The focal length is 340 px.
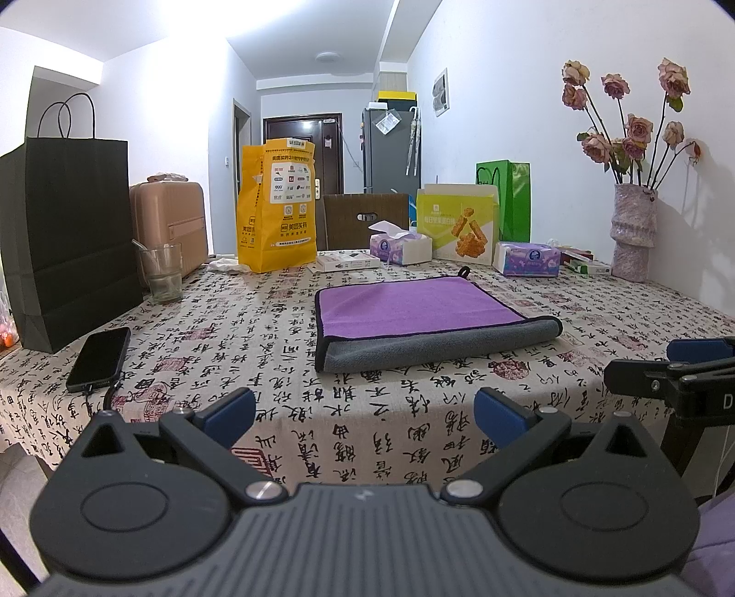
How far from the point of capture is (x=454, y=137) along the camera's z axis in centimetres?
221.3

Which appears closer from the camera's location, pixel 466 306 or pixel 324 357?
pixel 324 357

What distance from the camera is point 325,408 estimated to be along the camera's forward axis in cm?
28.1

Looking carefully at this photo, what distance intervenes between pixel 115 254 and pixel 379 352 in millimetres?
502

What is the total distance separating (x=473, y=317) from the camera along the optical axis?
1.531 ft

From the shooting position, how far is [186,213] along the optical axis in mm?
718

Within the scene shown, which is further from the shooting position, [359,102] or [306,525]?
[359,102]

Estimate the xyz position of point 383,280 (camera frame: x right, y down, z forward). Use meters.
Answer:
(0.035, -0.053, 0.686)

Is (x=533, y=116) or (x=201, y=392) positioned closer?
(x=201, y=392)

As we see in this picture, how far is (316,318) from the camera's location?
0.49 meters

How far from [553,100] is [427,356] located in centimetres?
128.7

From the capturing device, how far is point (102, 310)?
1.514ft

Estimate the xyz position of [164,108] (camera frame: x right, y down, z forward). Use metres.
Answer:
(-1.879, -1.855, 2.400)

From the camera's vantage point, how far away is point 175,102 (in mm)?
2405

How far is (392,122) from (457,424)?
3.45 metres

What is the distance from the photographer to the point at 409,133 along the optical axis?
3156mm

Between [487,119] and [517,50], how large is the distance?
20.31 inches

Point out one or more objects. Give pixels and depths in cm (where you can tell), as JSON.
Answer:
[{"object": "flower vase", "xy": [634, 234], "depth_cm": 62.4}, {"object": "glass", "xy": [160, 273]}, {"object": "black paper bag", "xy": [69, 238]}, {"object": "yellow bag", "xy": [278, 206], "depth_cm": 73.2}, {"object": "purple towel", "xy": [413, 307], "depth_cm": 51.1}, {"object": "black phone", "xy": [98, 359], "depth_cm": 32.9}]
